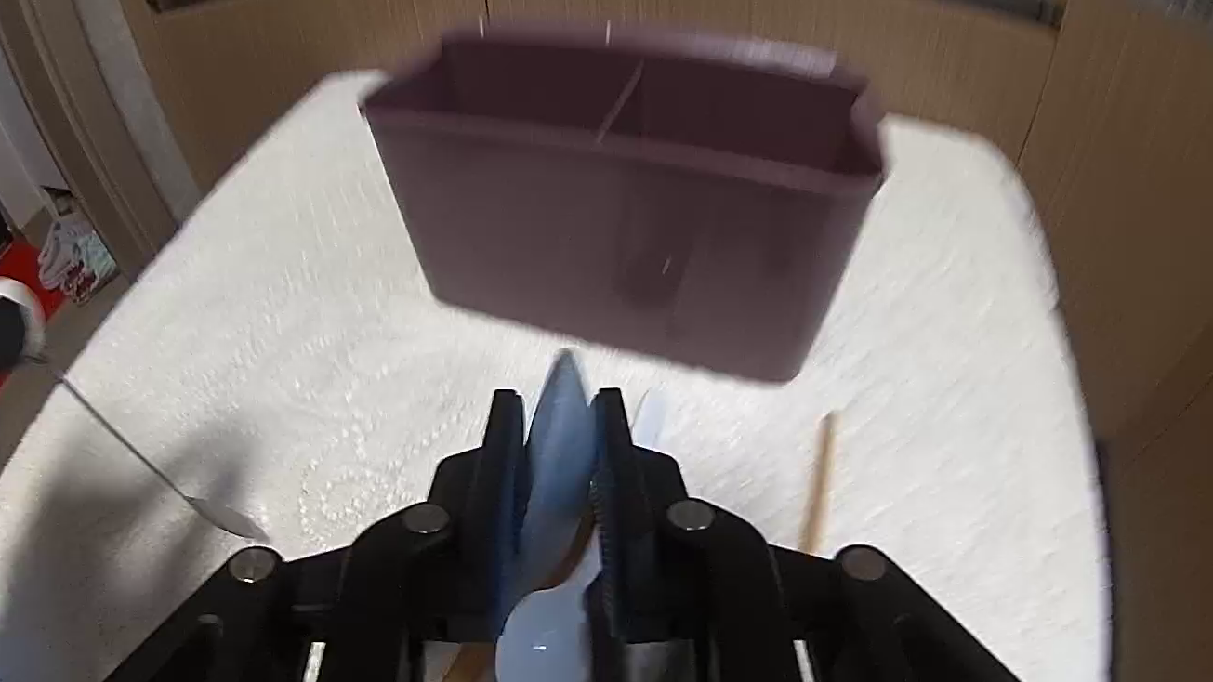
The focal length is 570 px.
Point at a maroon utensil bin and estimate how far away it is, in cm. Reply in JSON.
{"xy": [665, 194], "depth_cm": 17.9}
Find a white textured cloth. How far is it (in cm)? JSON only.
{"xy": [283, 362], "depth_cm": 25.5}
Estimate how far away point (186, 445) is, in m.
0.22
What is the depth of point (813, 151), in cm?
22.3
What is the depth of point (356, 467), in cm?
21.3
